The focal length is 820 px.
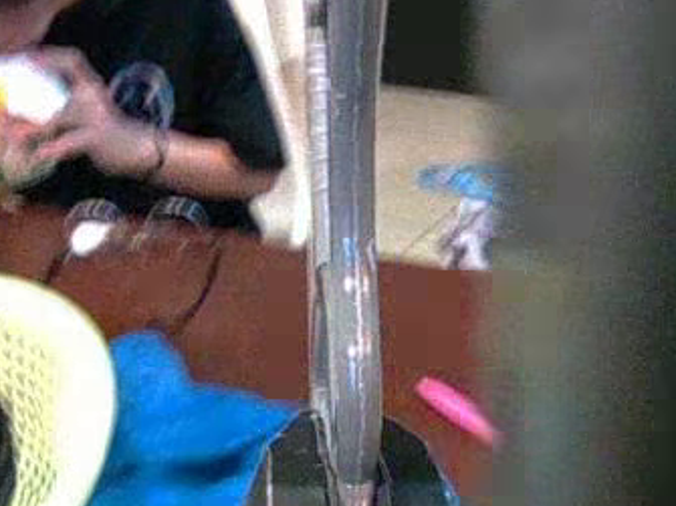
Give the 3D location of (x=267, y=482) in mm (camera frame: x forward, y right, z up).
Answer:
(83, -7, -24)

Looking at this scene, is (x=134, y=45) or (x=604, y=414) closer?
(x=604, y=414)

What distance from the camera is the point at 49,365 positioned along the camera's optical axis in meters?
0.389

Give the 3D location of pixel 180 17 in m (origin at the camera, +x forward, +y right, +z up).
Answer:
(0.861, -0.164, 0.243)

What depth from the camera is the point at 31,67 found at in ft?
2.482

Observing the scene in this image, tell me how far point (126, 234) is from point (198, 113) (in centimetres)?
26.6

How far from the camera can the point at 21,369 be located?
0.408 m

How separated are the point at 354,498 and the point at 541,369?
0.030m

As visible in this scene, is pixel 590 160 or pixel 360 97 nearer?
pixel 590 160

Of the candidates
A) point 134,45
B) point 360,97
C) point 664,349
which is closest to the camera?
point 664,349

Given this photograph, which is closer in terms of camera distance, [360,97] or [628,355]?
[628,355]

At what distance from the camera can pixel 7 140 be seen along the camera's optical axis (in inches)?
28.43

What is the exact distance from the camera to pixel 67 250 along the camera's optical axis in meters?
0.659

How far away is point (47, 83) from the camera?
2.440ft

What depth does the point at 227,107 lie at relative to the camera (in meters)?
0.906

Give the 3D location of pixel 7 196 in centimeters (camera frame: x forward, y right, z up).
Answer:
(78.1, -32.3, 5.5)

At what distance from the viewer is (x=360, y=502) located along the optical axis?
0.083 meters

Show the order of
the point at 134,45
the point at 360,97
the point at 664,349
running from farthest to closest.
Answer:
the point at 134,45
the point at 360,97
the point at 664,349

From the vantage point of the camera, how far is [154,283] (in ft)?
1.942

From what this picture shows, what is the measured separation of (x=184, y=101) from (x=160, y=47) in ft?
0.201

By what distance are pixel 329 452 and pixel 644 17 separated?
0.051 meters

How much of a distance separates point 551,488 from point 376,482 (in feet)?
0.088
